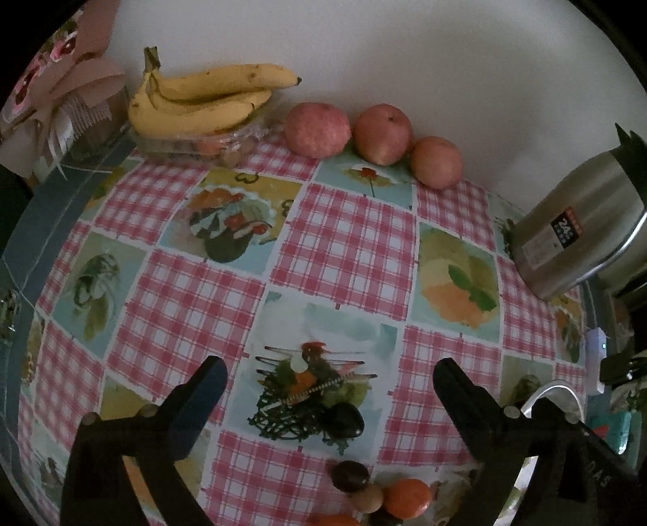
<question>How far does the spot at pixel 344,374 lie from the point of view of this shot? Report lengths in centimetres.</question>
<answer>Looks like 18.4 cm.</answer>
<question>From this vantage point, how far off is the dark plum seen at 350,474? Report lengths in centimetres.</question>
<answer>It's 13.6 cm away.</answer>
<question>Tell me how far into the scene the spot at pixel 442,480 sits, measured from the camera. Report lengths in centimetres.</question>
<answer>Approximately 15.3 cm.</answer>
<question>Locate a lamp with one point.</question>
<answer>I don't see any lamp in this image.</answer>
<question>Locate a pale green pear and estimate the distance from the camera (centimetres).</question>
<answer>I can't see the pale green pear here.</answer>
